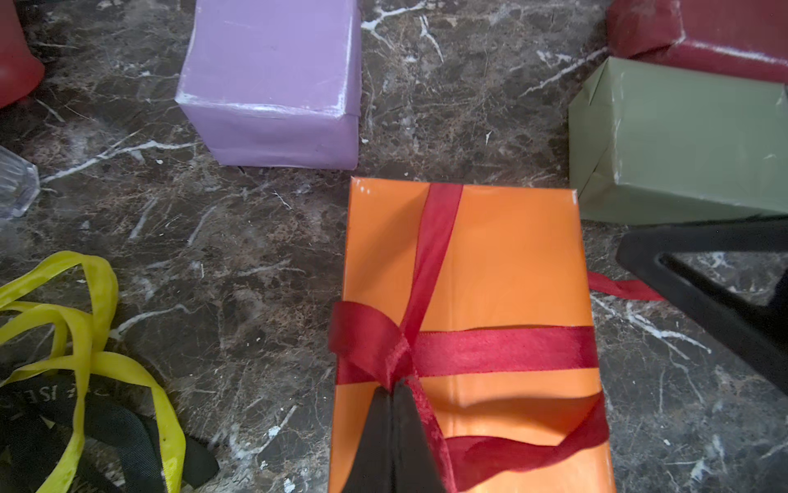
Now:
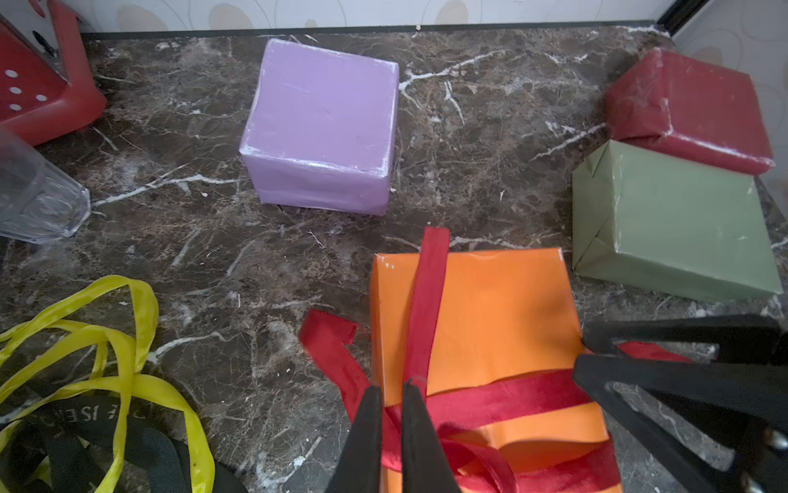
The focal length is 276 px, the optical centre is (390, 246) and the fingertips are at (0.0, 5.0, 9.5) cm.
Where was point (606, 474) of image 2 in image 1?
[598, 429]
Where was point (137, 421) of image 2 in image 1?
[100, 398]
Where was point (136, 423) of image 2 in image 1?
[99, 400]
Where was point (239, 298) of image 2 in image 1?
[203, 267]
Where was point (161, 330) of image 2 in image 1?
[122, 306]
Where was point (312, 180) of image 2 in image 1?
[263, 129]
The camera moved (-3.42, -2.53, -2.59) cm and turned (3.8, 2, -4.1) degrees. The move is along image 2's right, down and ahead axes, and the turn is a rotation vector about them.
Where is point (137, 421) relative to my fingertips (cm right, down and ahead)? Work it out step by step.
In image 1: (100, 398)
Lens distortion: small
With the camera's turn undone = (100, 398) rotated by (-3.8, -2, 4.1) degrees = (55, 406)
Disparity in x = 55 - 137 = -82 px
Pixels from centre = 55 - 390 = -335 px
Depth = (focal length × move right - pixels from centre × move ahead) / disparity = (276 × (-3.42) - (-335) × (-2.59)) / (-82) = (-943.92 - 867.65) / (-82) = -1811.57 / (-82) = 22.1 cm
Right of the camera ≈ -20.3 cm
Down from the camera ≈ 13.2 cm
Offset = (right, down, depth) - fingertips = (-20.3, 13.2, 22.1) - (0.0, 5.0, 9.5) = (-20.3, 8.2, 12.6) cm
Is that point where the fingertips would close? no
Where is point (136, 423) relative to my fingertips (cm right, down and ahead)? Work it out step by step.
In image 1: (99, 400)
Lens distortion: small
With the camera's turn undone = (99, 400) rotated by (-3.8, -2, 4.1) degrees = (54, 408)
Disparity in x = 54 - 136 = -82 px
Pixels from centre = 54 - 390 = -336 px
Depth = (focal length × move right - pixels from centre × move ahead) / disparity = (276 × (-3.42) - (-336) × (-2.59)) / (-82) = (-943.92 - 870.24) / (-82) = -1814.16 / (-82) = 22.1 cm
Right of the camera ≈ -20.4 cm
Down from the camera ≈ 13.3 cm
Offset = (right, down, depth) - fingertips = (-20.4, 13.3, 22.1) - (0.0, 5.0, 9.5) = (-20.4, 8.3, 12.6) cm
Is that point where the fingertips would close? no
